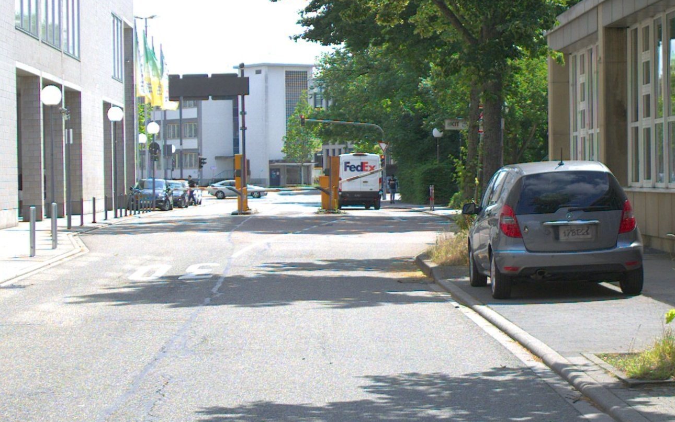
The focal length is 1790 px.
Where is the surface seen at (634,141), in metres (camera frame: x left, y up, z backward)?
(-5.84, 1.34, -35.34)

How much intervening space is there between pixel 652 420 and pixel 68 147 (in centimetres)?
5467

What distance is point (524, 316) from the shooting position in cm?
1844

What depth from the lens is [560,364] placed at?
559 inches

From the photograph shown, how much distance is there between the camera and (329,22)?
58.8 metres

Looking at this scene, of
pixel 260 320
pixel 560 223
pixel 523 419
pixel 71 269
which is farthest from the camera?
pixel 71 269

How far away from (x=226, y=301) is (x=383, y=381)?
27.9 ft

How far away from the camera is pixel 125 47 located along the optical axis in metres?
79.4

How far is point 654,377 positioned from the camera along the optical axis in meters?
12.4

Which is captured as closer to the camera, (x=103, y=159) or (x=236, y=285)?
(x=236, y=285)

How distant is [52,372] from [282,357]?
1.96 m

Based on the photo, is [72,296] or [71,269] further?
[71,269]

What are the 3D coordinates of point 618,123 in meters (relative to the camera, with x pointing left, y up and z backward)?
(-5.55, 1.71, -35.47)

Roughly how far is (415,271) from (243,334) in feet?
38.1

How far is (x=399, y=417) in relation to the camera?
11.4 meters

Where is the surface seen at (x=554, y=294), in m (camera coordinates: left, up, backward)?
(-2.62, -1.01, -21.70)

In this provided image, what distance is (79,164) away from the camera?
211 ft

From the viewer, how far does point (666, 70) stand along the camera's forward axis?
108ft

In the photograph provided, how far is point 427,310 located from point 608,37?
19.3 meters

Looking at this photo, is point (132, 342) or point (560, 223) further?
point (560, 223)

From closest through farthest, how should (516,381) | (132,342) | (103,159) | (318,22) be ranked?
(516,381) < (132,342) < (318,22) < (103,159)

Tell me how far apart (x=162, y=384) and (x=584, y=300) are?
8657 mm

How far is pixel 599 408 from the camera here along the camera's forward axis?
11671mm
